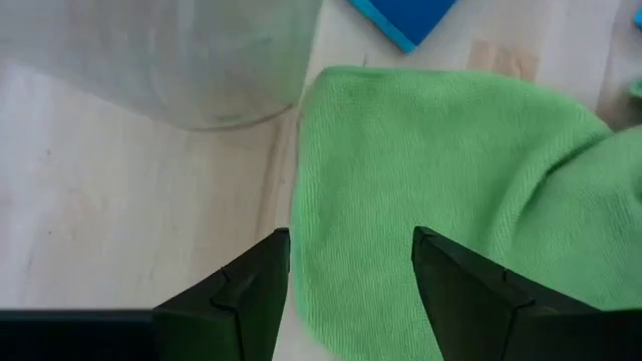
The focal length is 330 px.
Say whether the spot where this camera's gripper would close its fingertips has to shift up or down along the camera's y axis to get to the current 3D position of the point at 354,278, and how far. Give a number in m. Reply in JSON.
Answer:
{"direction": "down", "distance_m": 0.032}

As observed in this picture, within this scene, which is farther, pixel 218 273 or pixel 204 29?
pixel 204 29

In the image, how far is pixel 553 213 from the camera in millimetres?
157

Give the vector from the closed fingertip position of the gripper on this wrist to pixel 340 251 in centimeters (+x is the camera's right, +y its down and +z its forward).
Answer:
(-0.1, 1.7, 6.4)

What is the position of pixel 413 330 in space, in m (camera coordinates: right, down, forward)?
(0.048, 0.079, 0.173)

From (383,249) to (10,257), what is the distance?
190mm

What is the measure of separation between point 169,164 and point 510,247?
0.178 meters

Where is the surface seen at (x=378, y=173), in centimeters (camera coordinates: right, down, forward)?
(2.9, -0.5, 17.5)

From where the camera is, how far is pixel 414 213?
0.179m

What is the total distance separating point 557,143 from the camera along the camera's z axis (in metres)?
0.173

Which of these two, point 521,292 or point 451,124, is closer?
point 521,292

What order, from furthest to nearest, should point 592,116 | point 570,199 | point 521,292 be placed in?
1. point 592,116
2. point 570,199
3. point 521,292

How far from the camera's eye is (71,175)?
0.162 metres

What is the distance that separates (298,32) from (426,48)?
0.238 ft

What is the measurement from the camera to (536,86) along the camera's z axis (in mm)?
183

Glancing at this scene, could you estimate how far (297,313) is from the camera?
0.181 m

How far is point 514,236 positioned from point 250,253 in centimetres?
13.7

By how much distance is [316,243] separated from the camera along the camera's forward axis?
0.556 ft

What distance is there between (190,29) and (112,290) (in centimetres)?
14.1

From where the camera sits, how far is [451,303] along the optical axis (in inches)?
3.14

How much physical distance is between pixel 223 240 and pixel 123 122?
0.078 meters

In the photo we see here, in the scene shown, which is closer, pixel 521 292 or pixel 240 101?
pixel 521 292

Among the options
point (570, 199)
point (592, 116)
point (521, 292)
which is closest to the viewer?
point (521, 292)

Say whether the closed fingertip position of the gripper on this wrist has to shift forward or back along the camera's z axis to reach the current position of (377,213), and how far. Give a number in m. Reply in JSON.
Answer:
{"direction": "forward", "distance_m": 0.067}

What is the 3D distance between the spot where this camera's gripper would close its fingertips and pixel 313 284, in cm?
7.1

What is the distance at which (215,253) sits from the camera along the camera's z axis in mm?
173

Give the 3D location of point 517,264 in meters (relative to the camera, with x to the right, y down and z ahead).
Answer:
(0.095, 0.040, 0.159)
